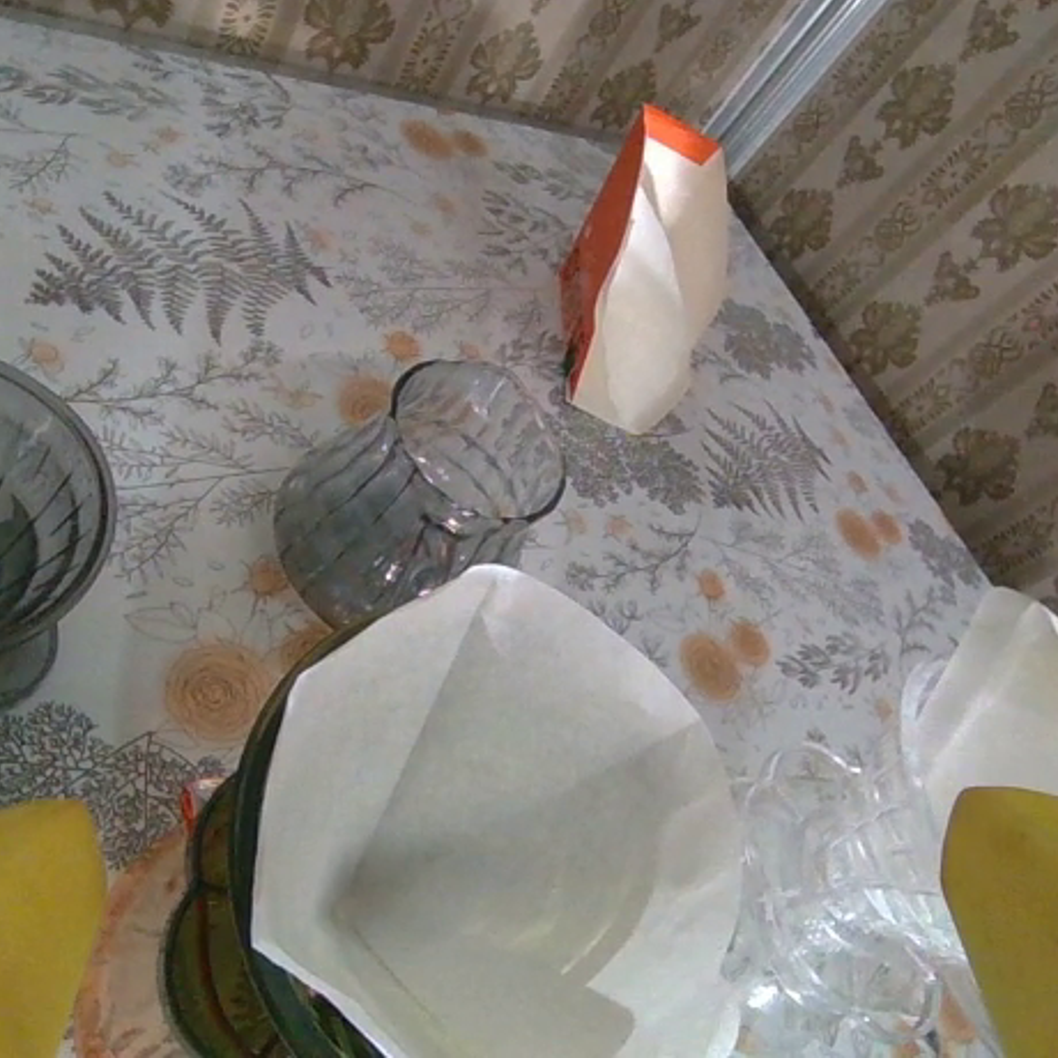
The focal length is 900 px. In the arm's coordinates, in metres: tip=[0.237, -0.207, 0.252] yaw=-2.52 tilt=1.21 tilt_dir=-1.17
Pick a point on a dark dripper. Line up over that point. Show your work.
Dark dripper: pixel (210, 944)
Going straight down, the gripper lands at: (297, 974)
Gap right in the image ≈ 0.003 m
Gap up in the image ≈ 0.021 m
Image right, in the arm's axes = (cos(yaw), sin(yaw)) = (cos(-2.52), sin(-2.52)) = (-0.813, -0.582)
Image up, in the arm's axes = (-sin(yaw), cos(yaw)) = (0.582, -0.813)
Move = gap right × image right + gap up × image up = 0.003 × (-0.813, -0.582) + 0.021 × (0.582, -0.813) = (0.010, -0.019) m
Goal = tip + move = (0.237, -0.207) + (0.010, -0.019) = (0.247, -0.226) m
Length of the move = √(0.010² + (-0.019)²) = 0.021 m
Lined up before the move (within 0.02 m)? 0.021 ≥ 0.02, so no
